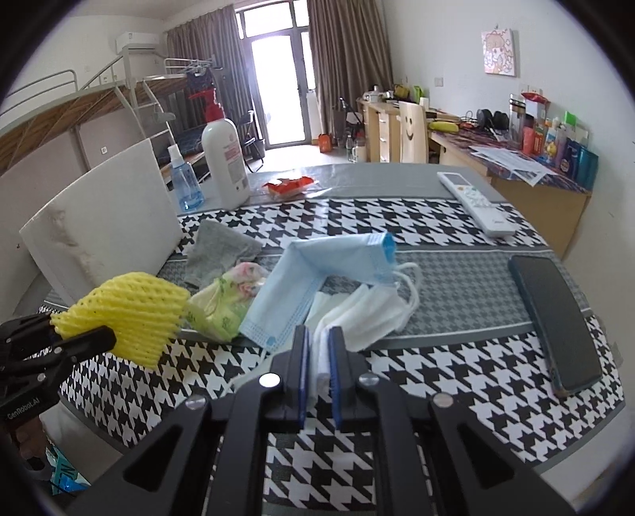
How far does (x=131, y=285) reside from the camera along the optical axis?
13.0cm

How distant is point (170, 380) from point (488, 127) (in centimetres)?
136.7

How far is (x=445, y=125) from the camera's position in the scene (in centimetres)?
75.3

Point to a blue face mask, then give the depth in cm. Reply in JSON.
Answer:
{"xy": [318, 270], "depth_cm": 20.8}

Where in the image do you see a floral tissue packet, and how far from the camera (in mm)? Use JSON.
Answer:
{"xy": [226, 302], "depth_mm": 185}

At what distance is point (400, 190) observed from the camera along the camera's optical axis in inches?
14.10

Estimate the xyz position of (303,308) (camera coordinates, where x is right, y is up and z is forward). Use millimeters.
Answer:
(-12, -30, 193)

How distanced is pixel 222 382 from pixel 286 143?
4057 millimetres

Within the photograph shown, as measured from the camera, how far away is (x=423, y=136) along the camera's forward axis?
0.80 metres

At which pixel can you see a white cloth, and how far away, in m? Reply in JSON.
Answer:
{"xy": [369, 318], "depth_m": 0.159}

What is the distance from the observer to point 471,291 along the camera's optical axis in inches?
7.72

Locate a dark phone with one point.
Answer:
(556, 322)

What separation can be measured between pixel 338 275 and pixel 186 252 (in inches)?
8.67

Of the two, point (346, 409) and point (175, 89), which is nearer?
point (346, 409)

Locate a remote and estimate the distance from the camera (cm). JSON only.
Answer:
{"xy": [476, 203], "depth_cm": 27.7}

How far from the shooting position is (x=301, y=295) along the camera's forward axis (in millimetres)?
197

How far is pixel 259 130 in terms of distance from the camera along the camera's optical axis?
327.7 cm

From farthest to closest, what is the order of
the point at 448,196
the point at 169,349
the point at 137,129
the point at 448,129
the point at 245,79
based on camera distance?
the point at 245,79
the point at 137,129
the point at 448,129
the point at 448,196
the point at 169,349

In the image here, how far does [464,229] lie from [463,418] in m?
0.28

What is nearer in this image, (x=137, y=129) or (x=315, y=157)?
(x=137, y=129)

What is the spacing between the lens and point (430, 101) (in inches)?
67.28

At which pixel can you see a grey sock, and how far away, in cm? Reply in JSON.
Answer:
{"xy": [218, 246], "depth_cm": 25.2}

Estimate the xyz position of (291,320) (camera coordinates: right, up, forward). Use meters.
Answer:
(-0.020, -0.039, 0.186)
